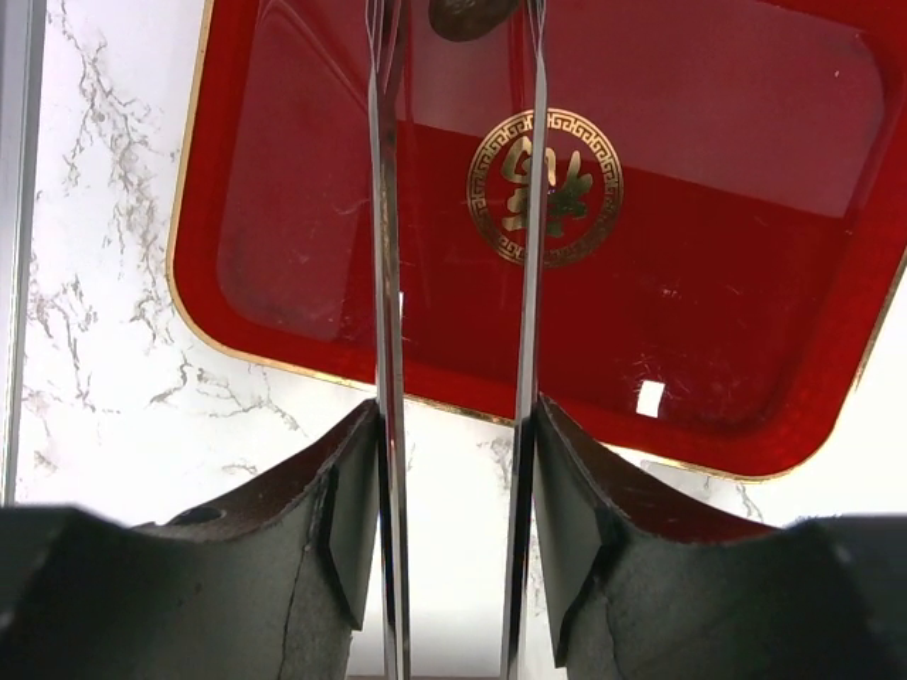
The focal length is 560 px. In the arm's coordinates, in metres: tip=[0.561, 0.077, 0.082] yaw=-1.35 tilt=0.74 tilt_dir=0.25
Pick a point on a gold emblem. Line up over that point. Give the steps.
Gold emblem: at (581, 159)
Where the gripper would land: (462, 371)
Offset right in the picture ≈ 0.043 m
Offset up in the picture ≈ 0.076 m
Picture right, in the arm's axes = (cos(yaw), sin(yaw)) = (cos(-1.35), sin(-1.35)) = (0.219, -0.976)
Picture up, in the arm's axes = (-sin(yaw), cos(yaw)) = (0.976, 0.219)
Move = offset right · picture right + offset up · picture up = 0.043 · (0.219, -0.976) + 0.076 · (0.976, 0.219) = (0.084, -0.025) m
Goal = tip + move = (0.561, 0.077) + (0.084, -0.025) = (0.645, 0.052) m
Length of the move = √(0.084² + (-0.025)²) = 0.088 m
Already lined up (within 0.02 m)? 0.088 ≥ 0.02, so no
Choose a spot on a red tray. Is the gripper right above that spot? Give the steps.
Red tray: at (726, 241)
Where the gripper would land: (462, 371)
Offset right in the picture ≈ 0.094 m
Offset up in the picture ≈ 0.046 m
Picture right, in the arm's axes = (cos(yaw), sin(yaw)) = (cos(-1.35), sin(-1.35)) = (0.219, -0.976)
Picture up, in the arm's axes = (-sin(yaw), cos(yaw)) = (0.976, 0.219)
Move = offset right · picture right + offset up · picture up = 0.094 · (0.219, -0.976) + 0.046 · (0.976, 0.219) = (0.065, -0.082) m
Goal = tip + move = (0.561, 0.077) + (0.065, -0.082) = (0.626, -0.005) m
Length of the move = √(0.065² + (-0.082)²) = 0.105 m
Lined up (within 0.02 m)? 0.105 ≥ 0.02, so no
